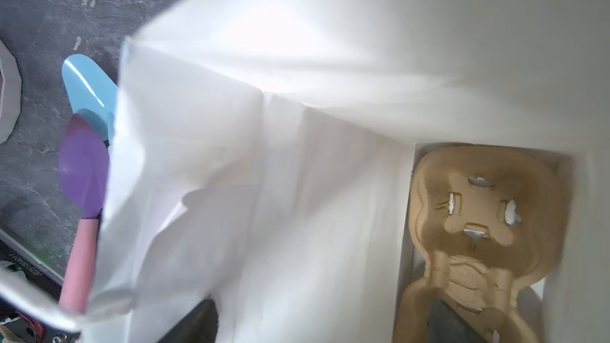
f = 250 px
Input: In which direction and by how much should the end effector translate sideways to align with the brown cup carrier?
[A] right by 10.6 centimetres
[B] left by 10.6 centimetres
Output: [A]
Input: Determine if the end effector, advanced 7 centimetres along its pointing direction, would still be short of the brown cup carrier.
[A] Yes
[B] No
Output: [B]
